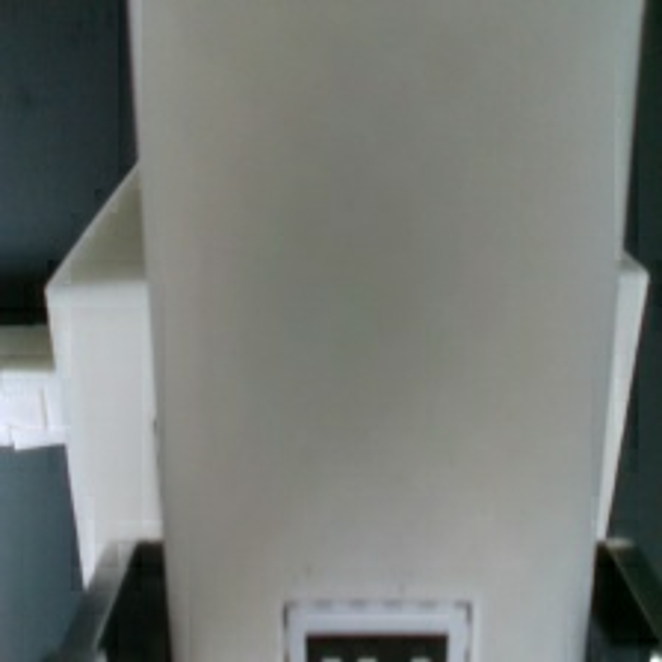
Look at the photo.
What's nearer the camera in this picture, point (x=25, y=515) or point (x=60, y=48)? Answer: point (x=60, y=48)
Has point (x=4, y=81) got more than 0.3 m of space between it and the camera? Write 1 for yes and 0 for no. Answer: 0
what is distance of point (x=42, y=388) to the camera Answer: 0.198 m
